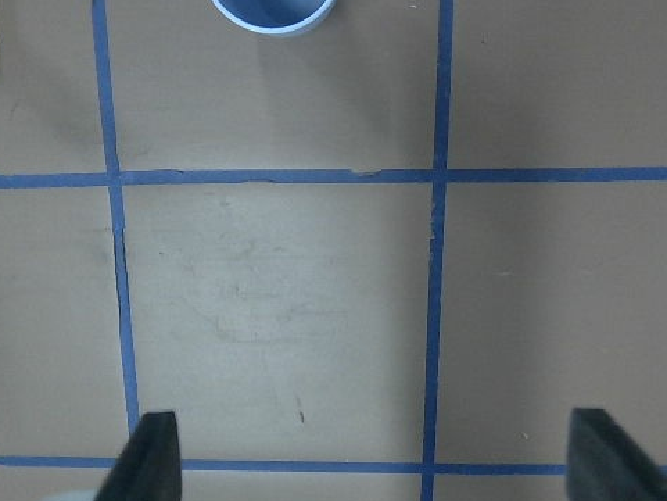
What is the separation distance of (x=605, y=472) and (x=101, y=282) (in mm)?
438

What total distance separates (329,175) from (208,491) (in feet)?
0.904

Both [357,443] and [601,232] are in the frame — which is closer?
[601,232]

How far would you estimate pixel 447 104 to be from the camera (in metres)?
0.464

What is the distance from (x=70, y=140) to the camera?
47.3 centimetres

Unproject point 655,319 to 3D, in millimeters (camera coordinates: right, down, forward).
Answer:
(240, 52, 485)

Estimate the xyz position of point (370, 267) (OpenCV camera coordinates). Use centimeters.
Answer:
(2.8, 1.3, 48.4)

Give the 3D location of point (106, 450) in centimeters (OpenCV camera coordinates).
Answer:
(-18.5, 16.3, 51.5)

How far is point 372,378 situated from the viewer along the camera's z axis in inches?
19.64

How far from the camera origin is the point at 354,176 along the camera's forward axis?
0.473 meters

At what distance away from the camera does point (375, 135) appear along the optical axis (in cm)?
46.8

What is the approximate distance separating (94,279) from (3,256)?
0.073 metres

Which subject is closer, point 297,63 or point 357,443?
point 297,63

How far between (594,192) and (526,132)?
6.6 cm

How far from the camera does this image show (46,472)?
0.519m

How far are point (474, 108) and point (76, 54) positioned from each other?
11.34 inches

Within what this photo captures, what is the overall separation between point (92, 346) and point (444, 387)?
278 mm

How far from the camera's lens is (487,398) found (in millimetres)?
499

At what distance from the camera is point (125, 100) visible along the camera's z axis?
46.7 cm

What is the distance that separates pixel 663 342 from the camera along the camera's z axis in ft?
1.599
